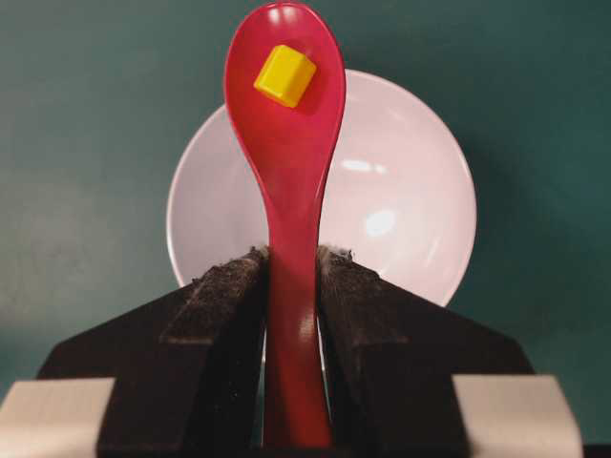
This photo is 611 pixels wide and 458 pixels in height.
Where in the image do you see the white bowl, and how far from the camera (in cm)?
(401, 200), 35.1 cm

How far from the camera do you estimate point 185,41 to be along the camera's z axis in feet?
1.343

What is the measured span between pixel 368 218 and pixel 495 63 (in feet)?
0.402

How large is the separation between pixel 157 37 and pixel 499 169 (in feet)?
0.778

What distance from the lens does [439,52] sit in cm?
37.9

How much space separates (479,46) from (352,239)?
0.466ft

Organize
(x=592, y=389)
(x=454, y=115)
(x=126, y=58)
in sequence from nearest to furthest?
(x=592, y=389) → (x=454, y=115) → (x=126, y=58)

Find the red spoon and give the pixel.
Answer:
[287,143]

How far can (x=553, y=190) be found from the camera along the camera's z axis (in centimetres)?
35.2

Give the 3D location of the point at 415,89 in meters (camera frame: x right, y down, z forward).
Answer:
(0.069, -0.090, 0.375)

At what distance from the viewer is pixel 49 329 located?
0.384 m

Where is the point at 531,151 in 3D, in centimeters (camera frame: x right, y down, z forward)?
(13.3, -5.0, 35.8)

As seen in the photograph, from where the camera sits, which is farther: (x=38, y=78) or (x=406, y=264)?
(x=38, y=78)

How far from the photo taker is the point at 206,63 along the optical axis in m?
0.403

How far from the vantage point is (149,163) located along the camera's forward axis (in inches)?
15.58

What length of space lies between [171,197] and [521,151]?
7.90 inches

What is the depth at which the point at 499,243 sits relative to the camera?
1.152ft

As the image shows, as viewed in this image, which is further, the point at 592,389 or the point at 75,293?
the point at 75,293

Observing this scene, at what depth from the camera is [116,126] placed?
15.94 inches
